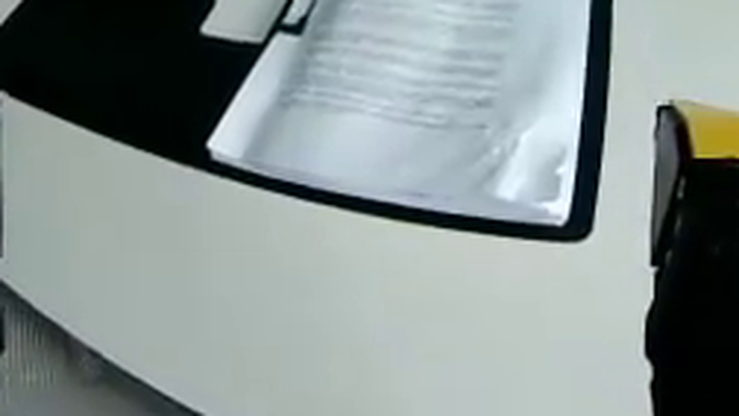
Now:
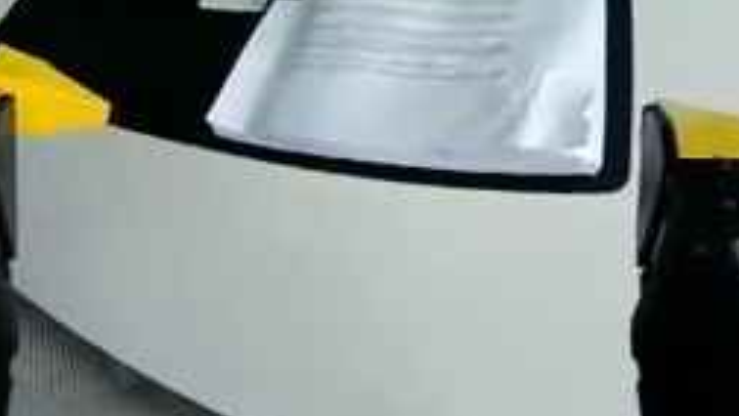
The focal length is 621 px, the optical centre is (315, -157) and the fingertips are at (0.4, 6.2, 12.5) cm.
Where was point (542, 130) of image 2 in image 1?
[518, 182]
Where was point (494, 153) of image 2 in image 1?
[473, 199]
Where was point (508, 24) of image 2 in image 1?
[495, 80]
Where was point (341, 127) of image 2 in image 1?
[334, 163]
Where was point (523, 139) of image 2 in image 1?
[500, 188]
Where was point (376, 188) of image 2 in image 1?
[364, 222]
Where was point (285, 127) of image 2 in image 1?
[281, 159]
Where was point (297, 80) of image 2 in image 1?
[294, 115]
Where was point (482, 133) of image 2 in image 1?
[464, 179]
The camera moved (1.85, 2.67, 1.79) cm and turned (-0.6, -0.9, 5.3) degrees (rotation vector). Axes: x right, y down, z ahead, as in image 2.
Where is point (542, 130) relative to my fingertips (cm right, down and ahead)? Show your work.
Match in image 1: (518, 182)
Lens distortion: too large to triangulate
Depth by eye: about 25.5 cm
Right of the camera: about 10.6 cm
Down from the camera: about 13.5 cm
From the fingertips = (right, down, depth) - fingertips = (10.6, 13.5, 25.5) - (0.4, 6.2, 12.5) = (10.2, 7.3, 13.0) cm
Would closing now pinch that exact spot? no
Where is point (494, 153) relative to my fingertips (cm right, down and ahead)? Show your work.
Match in image 1: (473, 199)
Lens distortion: too large to triangulate
Depth by eye: about 25.8 cm
Right of the camera: about 8.4 cm
Down from the camera: about 14.6 cm
From the fingertips = (right, down, depth) - fingertips = (8.4, 14.6, 25.8) - (0.4, 6.2, 12.5) = (8.0, 8.4, 13.3) cm
Would closing now pinch that exact spot? no
